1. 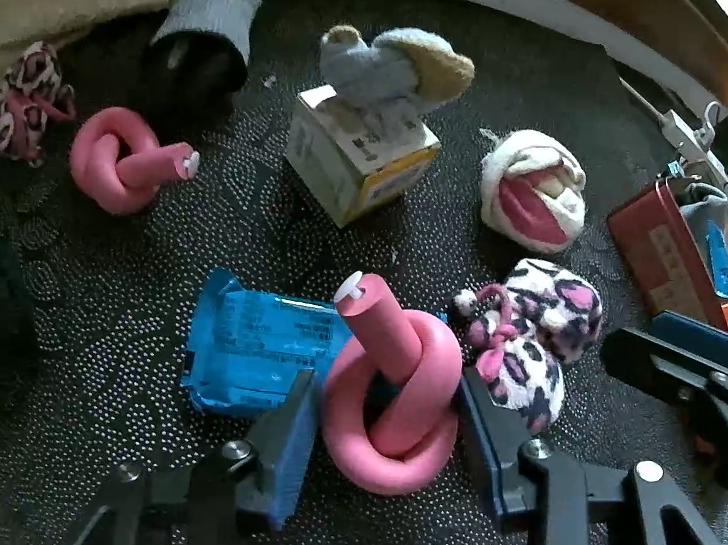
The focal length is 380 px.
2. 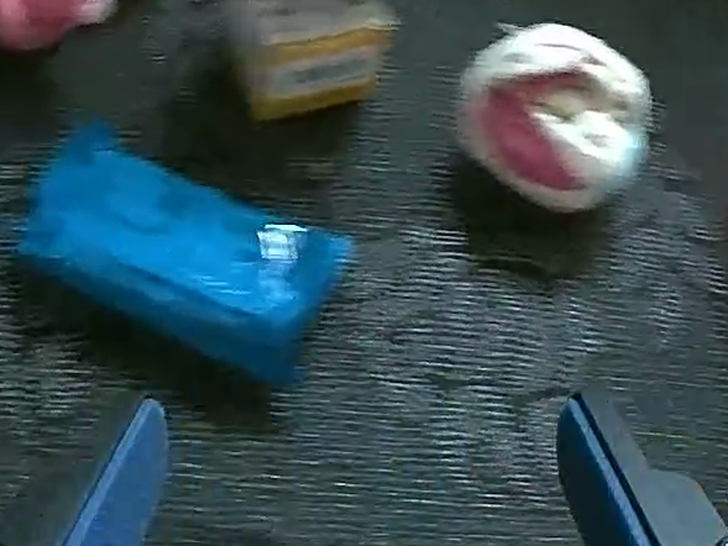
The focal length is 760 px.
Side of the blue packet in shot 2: left.
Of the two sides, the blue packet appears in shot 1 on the left.
